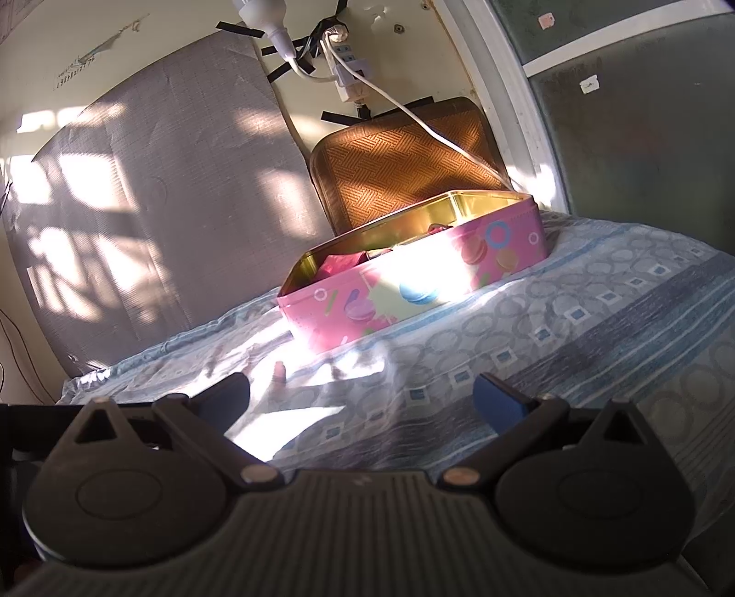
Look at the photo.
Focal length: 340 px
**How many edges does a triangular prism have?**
A triangular prism has nine edges.

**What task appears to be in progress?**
Possibly reaching towards an open container.

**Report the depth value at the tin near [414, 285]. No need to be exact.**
The range from the camera to the tin near [414, 285] is 341 millimetres.

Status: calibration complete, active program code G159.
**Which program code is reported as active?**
The active program code is G159.

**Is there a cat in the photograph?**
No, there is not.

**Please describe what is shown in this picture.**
A gripper with two dark fingers faces an open pink container with a gold-coloured interior, which rests on a patterned blue and grey cloth in front of a wall with a power outlet.

